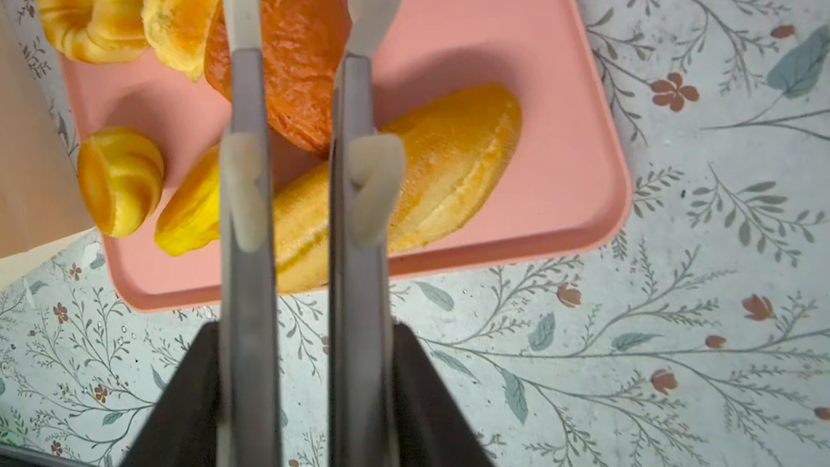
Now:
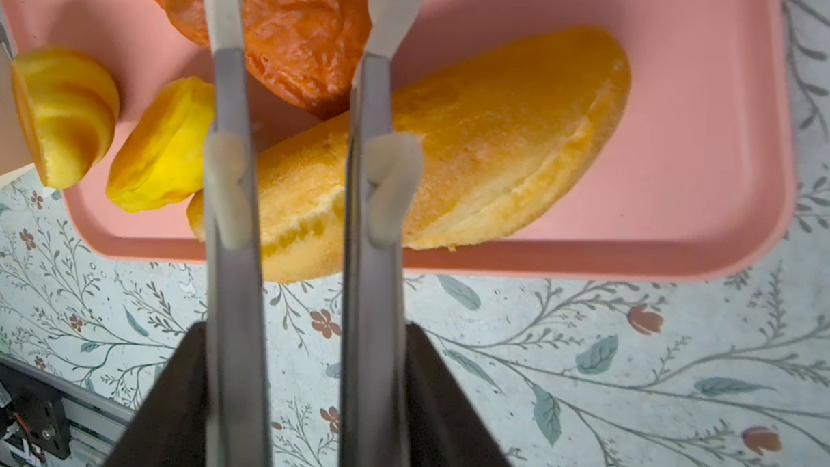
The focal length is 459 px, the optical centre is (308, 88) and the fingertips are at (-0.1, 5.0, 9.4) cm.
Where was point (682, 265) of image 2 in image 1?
[580, 241]
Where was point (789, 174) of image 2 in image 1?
[624, 165]
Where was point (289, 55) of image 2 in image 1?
[304, 111]
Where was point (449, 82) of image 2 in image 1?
[408, 120]
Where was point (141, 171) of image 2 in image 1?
[187, 217]
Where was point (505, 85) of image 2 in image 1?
[442, 116]
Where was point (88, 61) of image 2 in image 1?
[144, 138]
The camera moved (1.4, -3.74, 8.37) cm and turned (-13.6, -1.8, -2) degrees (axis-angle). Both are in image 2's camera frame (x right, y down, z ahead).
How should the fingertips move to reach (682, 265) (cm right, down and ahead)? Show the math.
In image 1: (580, 241)
Lens distortion: small
With the camera's turn undone = (580, 241) rotated by (13.6, 1.8, 2) degrees = (582, 138)
Shift in y = 138 − 265 = -127 px
Pixels from centre = 138 − 88 = 50 px
Depth = (focal length × move down − pixels from centre × move ahead) ÷ shift = (459 × (-3.74) − 50 × 8.37) ÷ (-127) = (-1716.66 − 418.5) ÷ (-127) = -2135.16 ÷ (-127) = 16.8 cm
Right of the camera ≈ 13.7 cm
Down from the camera ≈ 6.1 cm
From the fingertips = (right, down, depth) − fingertips = (13.7, 6.1, 16.8) − (-0.1, 5.0, 9.4) = (13.8, 1.1, 7.4) cm
Between the fingers? no
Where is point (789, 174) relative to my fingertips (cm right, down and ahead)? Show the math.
In image 1: (624, 165)
Lens distortion: small
With the camera's turn undone = (624, 165) rotated by (13.6, 1.8, 2) degrees = (640, 67)
Shift in x = 640 − 789 = -149 px
Pixels from centre = 640 − 308 = 332 px
Depth = (focal length × move right − pixels from centre × move ahead) ÷ shift = (459 × 1.4 − 332 × 8.37) ÷ (-149) = (642.6 − 2778.84) ÷ (-149) = -2136.24 ÷ (-149) = 14.3 cm
Right of the camera ≈ 15.1 cm
Down from the camera ≈ 2.5 cm
From the fingertips = (right, down, depth) − fingertips = (15.1, 2.5, 14.3) − (-0.1, 5.0, 9.4) = (15.2, -2.5, 4.9) cm
Between the fingers? no
